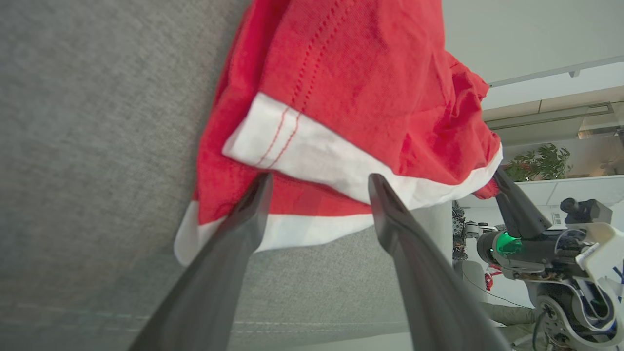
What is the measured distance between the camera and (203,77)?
2.84 inches

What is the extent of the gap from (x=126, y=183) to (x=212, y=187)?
22mm

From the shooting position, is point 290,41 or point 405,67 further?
point 405,67

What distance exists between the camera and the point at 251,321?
11.4 centimetres

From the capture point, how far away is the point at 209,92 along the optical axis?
74 millimetres

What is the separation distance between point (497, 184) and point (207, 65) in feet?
0.948

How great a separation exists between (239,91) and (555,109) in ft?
14.304

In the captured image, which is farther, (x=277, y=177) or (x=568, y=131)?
(x=568, y=131)

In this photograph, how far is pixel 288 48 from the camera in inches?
2.91

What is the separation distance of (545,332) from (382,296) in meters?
0.173

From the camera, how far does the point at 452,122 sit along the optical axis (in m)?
0.170

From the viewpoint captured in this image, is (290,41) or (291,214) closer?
(290,41)

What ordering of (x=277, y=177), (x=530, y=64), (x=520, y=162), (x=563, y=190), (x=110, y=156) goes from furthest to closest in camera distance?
(x=520, y=162) > (x=563, y=190) > (x=530, y=64) > (x=277, y=177) > (x=110, y=156)

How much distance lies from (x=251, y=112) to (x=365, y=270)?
0.146m

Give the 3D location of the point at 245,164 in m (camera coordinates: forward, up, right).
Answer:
(0.082, 0.002, -0.023)

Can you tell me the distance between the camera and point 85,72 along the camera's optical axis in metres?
0.052

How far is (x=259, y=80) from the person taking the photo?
0.075 meters

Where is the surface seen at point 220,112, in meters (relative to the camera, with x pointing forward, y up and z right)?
(0.072, 0.017, -0.028)

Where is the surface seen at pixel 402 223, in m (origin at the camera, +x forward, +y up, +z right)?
(0.074, -0.016, 0.028)

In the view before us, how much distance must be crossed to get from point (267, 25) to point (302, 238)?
3.18 inches

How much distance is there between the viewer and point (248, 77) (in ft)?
0.239

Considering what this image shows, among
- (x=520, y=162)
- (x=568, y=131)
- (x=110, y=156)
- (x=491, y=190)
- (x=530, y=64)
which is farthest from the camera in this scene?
(x=520, y=162)

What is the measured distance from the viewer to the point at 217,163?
0.249 ft
